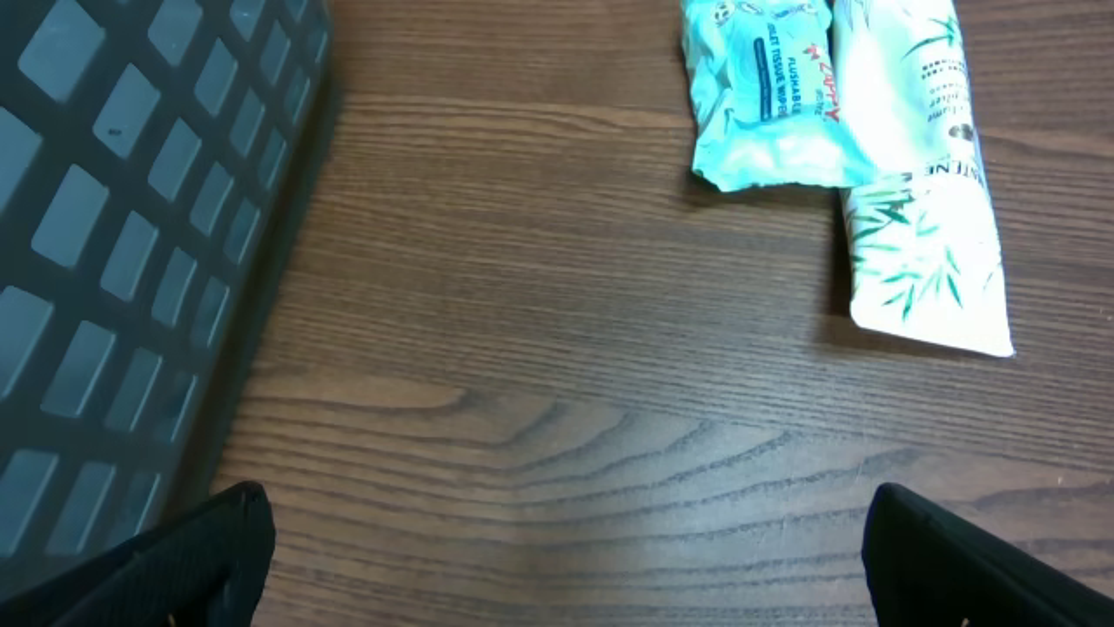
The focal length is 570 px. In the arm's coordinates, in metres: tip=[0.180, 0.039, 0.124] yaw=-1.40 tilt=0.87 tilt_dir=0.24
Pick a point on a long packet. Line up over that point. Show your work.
Long packet: pixel (918, 216)
Spot straight below the gripper: (584, 541)
Gap right in the picture ≈ 0.136 m
Gap up in the picture ≈ 0.121 m
Picture right, in the arm's axes = (cos(yaw), sin(yaw)) = (cos(-1.40), sin(-1.40)) = (0.170, -0.985)
Picture up, in the arm's axes = (-sin(yaw), cos(yaw)) = (0.985, 0.170)
Move = gap right × picture right + gap up × picture up = 0.136 × (0.170, -0.985) + 0.121 × (0.985, 0.170) = (0.142, -0.113) m
Target = tip + move = (0.180, 0.039) + (0.142, -0.113) = (0.322, -0.074) m
Distance to move = √(0.142² + (-0.113)²) = 0.181 m
Lined up to begin with (within 0.02 m)? 0.181 ≥ 0.02, so no
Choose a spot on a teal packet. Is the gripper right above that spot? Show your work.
Teal packet: pixel (771, 138)
Spot straight below the gripper: (584, 541)
Gap right in the picture ≈ 0.084 m
Gap up in the picture ≈ 0.162 m
Picture right, in the arm's axes = (cos(yaw), sin(yaw)) = (cos(-1.40), sin(-1.40)) = (0.170, -0.985)
Picture up, in the arm's axes = (-sin(yaw), cos(yaw)) = (0.985, 0.170)
Move = gap right × picture right + gap up × picture up = 0.084 × (0.170, -0.985) + 0.162 × (0.985, 0.170) = (0.174, -0.055) m
Target = tip + move = (0.180, 0.039) + (0.174, -0.055) = (0.354, -0.016) m
Distance to move = √(0.174² + (-0.055)²) = 0.182 m
Lined up (within 0.02 m)? 0.182 ≥ 0.02, so no
